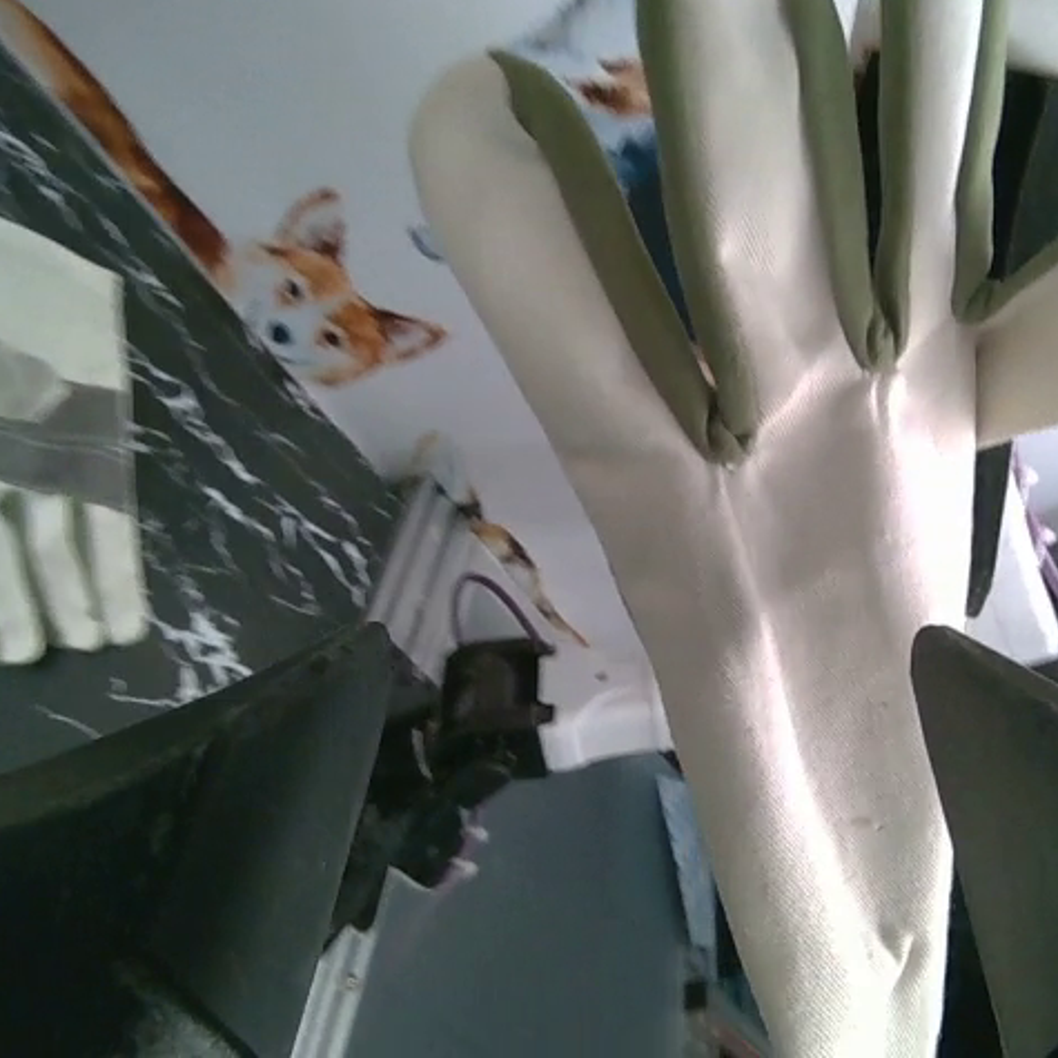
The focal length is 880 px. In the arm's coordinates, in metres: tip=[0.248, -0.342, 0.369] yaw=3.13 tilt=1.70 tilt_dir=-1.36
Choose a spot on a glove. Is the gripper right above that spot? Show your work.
Glove: pixel (50, 546)
Going straight down, the gripper lands at: (649, 640)
Gap right in the image ≈ -0.018 m
Gap up in the image ≈ 0.231 m
Image right, in the arm's axes = (cos(yaw), sin(yaw)) = (cos(3.13), sin(3.13)) = (-1.000, 0.012)
Image up, in the arm's axes = (-sin(yaw), cos(yaw)) = (-0.012, -1.000)
Move = gap right × image right + gap up × image up = -0.018 × (-1.000, 0.012) + 0.231 × (-0.012, -1.000) = (0.015, -0.231) m
Goal = tip + move = (0.248, -0.342) + (0.015, -0.231) = (0.263, -0.573) m
Length of the move = √(0.015² + (-0.231)²) = 0.231 m
Lined up (within 0.02 m)? 0.231 ≥ 0.02, so no
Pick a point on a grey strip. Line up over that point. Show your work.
Grey strip: pixel (70, 455)
Going straight down, the gripper lands at: (649, 640)
Gap right in the image ≈ -0.041 m
Gap up in the image ≈ 0.286 m
Image right, in the arm's axes = (cos(yaw), sin(yaw)) = (cos(3.13), sin(3.13)) = (-1.000, 0.012)
Image up, in the arm's axes = (-sin(yaw), cos(yaw)) = (-0.012, -1.000)
Move = gap right × image right + gap up × image up = -0.041 × (-1.000, 0.012) + 0.286 × (-0.012, -1.000) = (0.038, -0.286) m
Goal = tip + move = (0.248, -0.342) + (0.038, -0.286) = (0.286, -0.628) m
Length of the move = √(0.038² + (-0.286)²) = 0.289 m
Lined up to begin with (within 0.02 m)? 0.289 ≥ 0.02, so no
